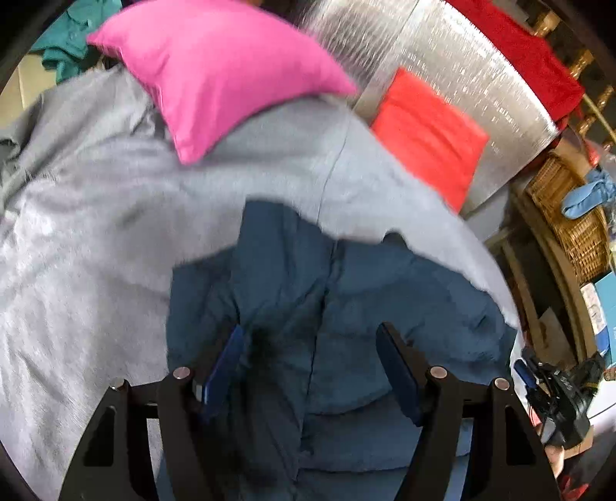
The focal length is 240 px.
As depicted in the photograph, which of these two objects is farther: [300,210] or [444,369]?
[300,210]

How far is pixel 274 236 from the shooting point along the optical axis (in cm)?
15.6

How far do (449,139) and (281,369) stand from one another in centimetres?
76.4

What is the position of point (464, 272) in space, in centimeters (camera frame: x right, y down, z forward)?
(31.5, 1.6, 40.1)

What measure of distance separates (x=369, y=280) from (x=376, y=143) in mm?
391

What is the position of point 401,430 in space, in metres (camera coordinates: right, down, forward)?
(0.057, 0.101, 0.110)

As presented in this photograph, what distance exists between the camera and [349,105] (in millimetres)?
671

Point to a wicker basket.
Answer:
[578, 231]

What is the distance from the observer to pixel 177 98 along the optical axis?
17.1 cm

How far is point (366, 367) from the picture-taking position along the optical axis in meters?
0.13

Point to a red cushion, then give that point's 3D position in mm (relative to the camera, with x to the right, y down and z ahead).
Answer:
(427,131), at (352, -389, 546)

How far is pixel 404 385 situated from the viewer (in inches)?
2.94

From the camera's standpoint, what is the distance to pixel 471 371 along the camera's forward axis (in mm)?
151

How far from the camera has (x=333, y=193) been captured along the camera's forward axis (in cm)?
34.5

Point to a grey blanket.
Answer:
(96, 231)

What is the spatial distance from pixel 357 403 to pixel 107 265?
21.5 centimetres

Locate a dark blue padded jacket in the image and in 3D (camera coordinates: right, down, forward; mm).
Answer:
(366, 293), at (43, 21, 167)

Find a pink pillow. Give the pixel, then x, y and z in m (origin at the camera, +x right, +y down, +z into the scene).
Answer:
(223, 73), at (-0.088, -0.201, 0.177)

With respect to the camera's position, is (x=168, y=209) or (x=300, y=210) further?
(x=300, y=210)

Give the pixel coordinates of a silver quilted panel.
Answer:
(462, 69)

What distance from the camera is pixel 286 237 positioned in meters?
0.16

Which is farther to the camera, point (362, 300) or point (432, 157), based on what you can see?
point (432, 157)

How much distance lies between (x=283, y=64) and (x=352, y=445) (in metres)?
0.38
